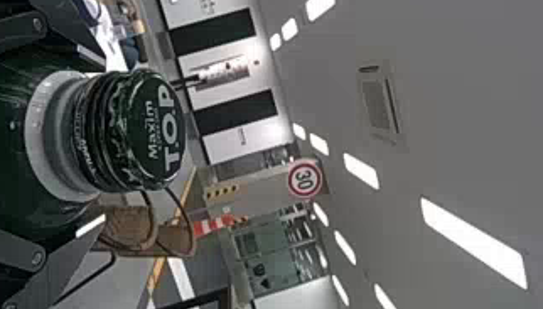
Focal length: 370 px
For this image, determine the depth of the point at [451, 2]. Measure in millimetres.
2420 millimetres

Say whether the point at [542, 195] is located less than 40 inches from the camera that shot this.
no

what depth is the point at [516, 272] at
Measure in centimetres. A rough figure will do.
256 centimetres

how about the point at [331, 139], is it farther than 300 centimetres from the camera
yes

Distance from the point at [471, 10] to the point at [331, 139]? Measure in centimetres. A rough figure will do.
425 centimetres

